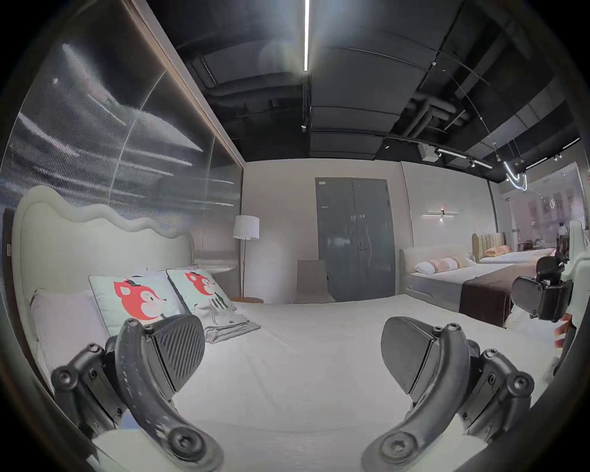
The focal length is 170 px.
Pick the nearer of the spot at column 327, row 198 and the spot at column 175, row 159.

the spot at column 175, row 159

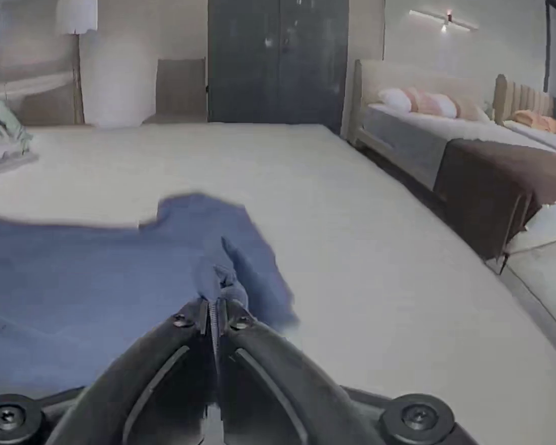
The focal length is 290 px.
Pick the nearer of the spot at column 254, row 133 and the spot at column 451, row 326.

the spot at column 451, row 326

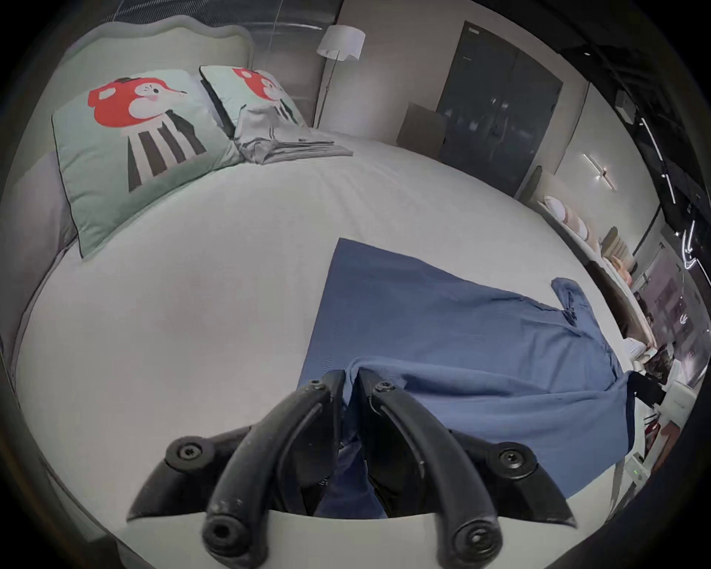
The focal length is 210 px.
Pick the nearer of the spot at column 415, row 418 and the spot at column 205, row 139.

the spot at column 415, row 418

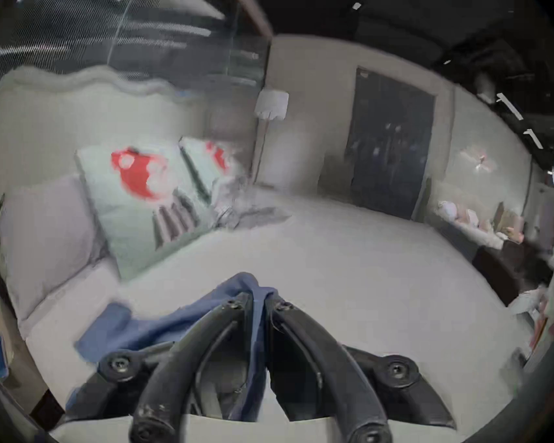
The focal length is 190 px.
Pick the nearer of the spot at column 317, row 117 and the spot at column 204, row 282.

the spot at column 204, row 282

